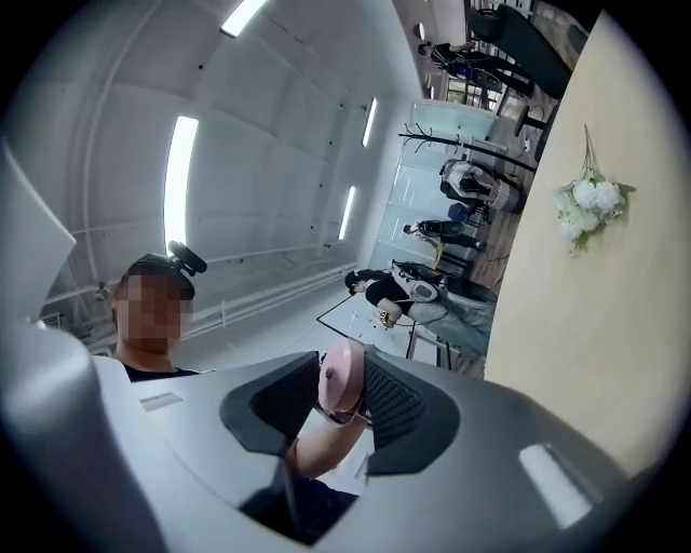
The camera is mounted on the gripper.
How far away does the surface at column 288, row 264 sit from the point where this was shot? Report lengths in meters.

3.55 meters

How far away does the pink tape measure near column 338, row 385 sit from the point where this was shot? Report lengths in meters.

0.10 meters

How far away does the surface at column 365, row 305 sit from the point where this was shot? Report lengths in meters.

2.07 meters

How far away does the surface at column 322, row 380 sit from the point where this was shot? Report lengths in meters.

0.10 meters

How far away does the surface at column 476, row 202 sit from the point where this was shot? Report lengths in meters.

2.39 meters

How far away does the surface at column 297, row 405 sit from the point where this was shot? Report lengths in meters.

0.07 meters

Depth estimate for the surface at column 367, row 256, please. Report lengths in meters.

4.74 meters

Please compute the straight-line distance between the pink tape measure near column 338, row 385 and the surface at column 365, row 305. Report lengths in meters.

2.02 meters

